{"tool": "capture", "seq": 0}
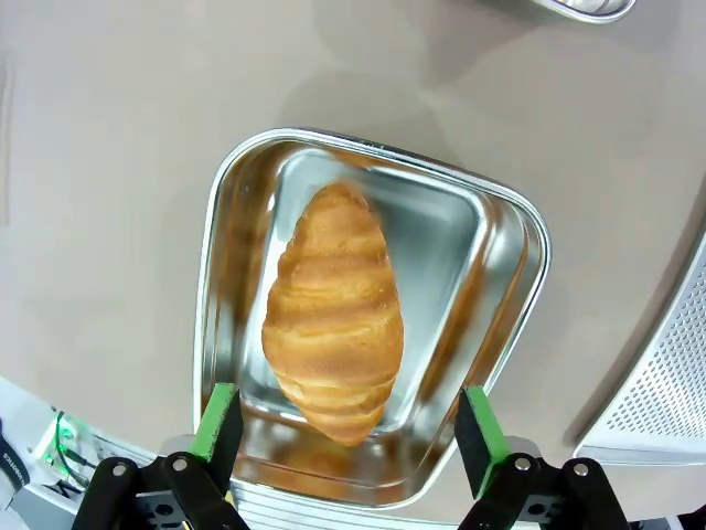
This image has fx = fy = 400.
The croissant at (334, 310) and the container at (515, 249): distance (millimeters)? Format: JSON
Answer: {"answer_mm": 81}
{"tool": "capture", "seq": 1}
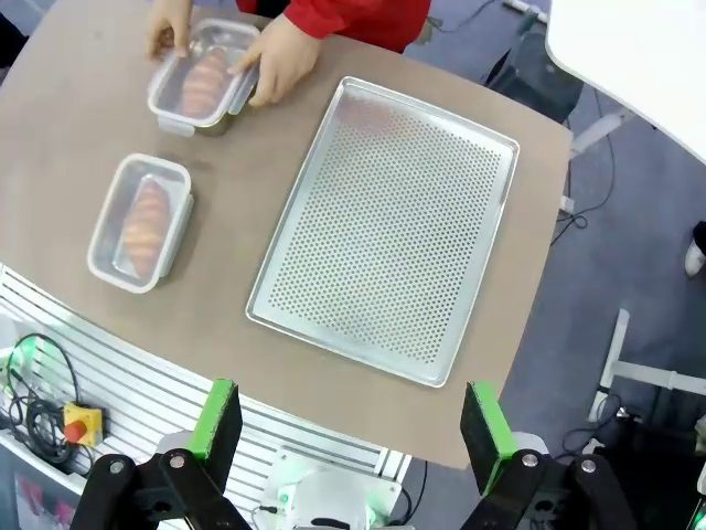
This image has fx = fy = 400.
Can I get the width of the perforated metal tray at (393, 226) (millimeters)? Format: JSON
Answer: {"answer_mm": 309}
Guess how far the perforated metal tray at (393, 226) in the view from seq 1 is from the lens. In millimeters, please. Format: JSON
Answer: {"answer_mm": 581}
